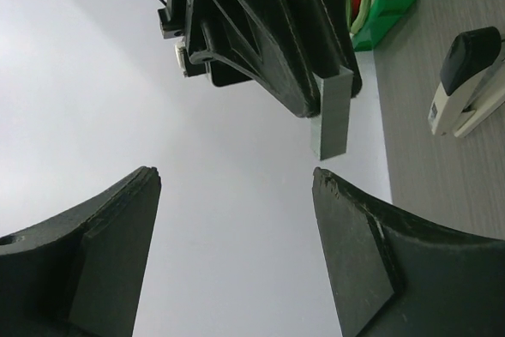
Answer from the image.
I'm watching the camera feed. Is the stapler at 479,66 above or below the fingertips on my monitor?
above
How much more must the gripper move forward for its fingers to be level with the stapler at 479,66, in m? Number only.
0.127
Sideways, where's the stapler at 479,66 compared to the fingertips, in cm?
right by 19.3
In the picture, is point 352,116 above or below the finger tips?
above
